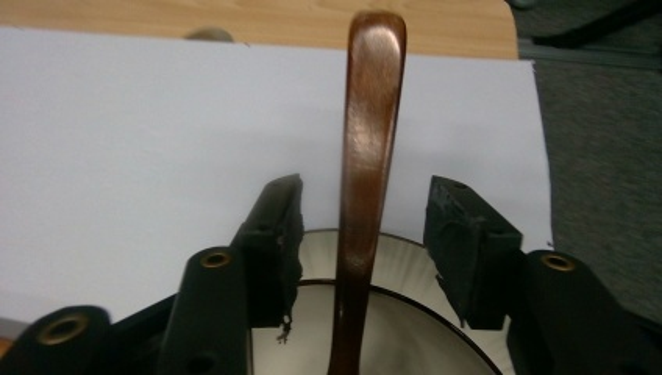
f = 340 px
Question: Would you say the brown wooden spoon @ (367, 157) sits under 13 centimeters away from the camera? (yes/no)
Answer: yes

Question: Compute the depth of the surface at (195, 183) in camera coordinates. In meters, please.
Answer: The depth is 0.207 meters.

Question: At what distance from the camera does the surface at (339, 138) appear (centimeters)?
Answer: Around 21.6 centimeters.

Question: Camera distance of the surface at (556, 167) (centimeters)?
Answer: It's about 95.6 centimeters away.

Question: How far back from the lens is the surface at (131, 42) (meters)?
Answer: The surface at (131, 42) sits about 0.267 meters away.

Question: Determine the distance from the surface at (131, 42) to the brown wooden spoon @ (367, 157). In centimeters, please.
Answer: Approximately 27.9 centimeters.

